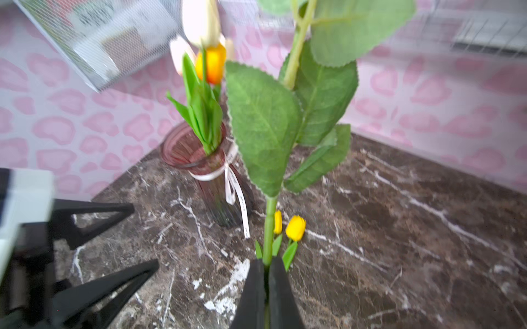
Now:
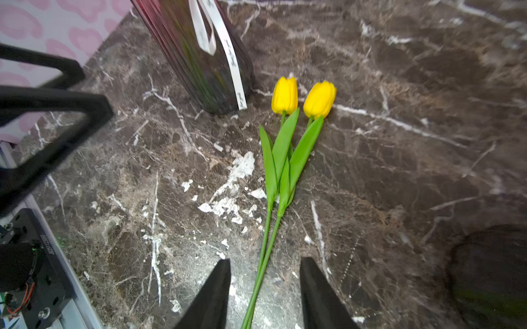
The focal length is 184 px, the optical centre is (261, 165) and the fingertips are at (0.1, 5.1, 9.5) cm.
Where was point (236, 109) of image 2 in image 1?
[240, 224]
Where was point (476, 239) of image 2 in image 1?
out of view
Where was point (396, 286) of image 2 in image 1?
out of view
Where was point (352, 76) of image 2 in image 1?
[317, 210]
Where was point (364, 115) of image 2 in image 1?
[324, 240]
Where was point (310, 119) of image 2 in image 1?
[290, 240]
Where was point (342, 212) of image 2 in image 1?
[311, 316]
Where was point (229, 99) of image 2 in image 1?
[236, 220]
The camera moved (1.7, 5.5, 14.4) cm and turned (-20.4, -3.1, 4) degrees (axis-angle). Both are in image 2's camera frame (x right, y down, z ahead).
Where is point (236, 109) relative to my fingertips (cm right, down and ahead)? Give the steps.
Match in image 1: (240, 224)
Lens distortion: small, but non-square pixels can throw off triangulation
Depth ≈ 28.2 cm
Right of the camera ≈ -3.8 cm
Down from the camera ≈ -8.0 cm
From the fingertips = (right, down, depth) − fingertips = (-3.8, -8.0, 28.2) − (0.1, 5.1, 9.5) = (-3.9, -13.1, 18.7) cm
Between the fingers? no
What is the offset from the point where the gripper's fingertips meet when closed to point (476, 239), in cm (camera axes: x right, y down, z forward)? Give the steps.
Match in image 1: out of view, so can't triangulate
Depth ≈ 17.6 cm
Right of the camera ≈ 20.6 cm
Down from the camera ≈ 6.7 cm
From the fingertips = (right, down, depth) − fingertips = (20.6, 6.7, 17.6) − (0.1, 5.1, 9.5) = (20.5, 1.6, 8.1) cm
Between the fingers? no
